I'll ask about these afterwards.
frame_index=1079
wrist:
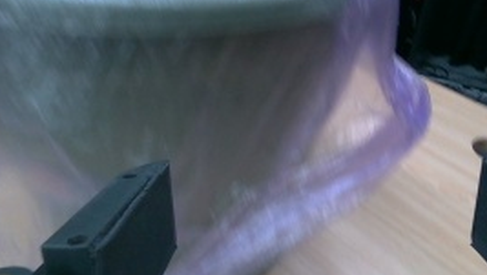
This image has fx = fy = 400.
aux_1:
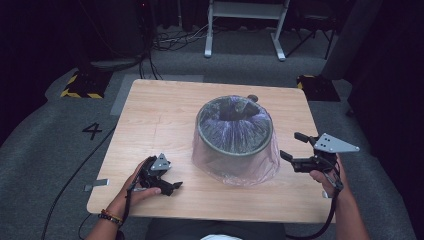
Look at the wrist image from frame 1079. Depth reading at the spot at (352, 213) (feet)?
approx. 1.0 ft
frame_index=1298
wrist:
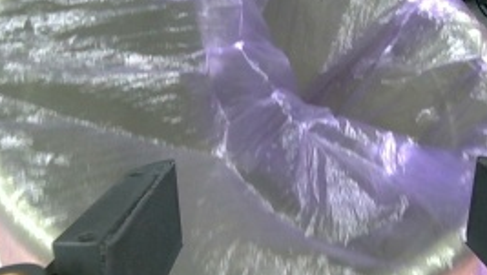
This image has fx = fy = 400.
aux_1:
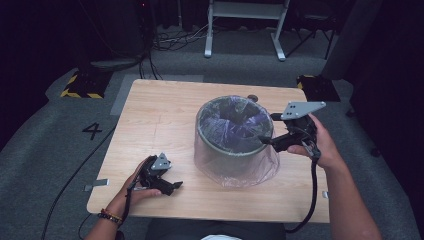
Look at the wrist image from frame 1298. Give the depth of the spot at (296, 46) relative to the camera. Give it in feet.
approx. 0.8 ft
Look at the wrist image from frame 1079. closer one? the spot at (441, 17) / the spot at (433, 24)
the spot at (433, 24)
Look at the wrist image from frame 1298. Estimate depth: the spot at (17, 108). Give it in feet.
approx. 0.5 ft
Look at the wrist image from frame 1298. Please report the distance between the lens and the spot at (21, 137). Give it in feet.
approx. 0.5 ft
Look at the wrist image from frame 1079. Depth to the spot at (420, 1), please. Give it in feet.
approx. 5.6 ft
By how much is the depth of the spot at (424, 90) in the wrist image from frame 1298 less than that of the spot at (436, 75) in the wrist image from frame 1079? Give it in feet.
5.7 ft
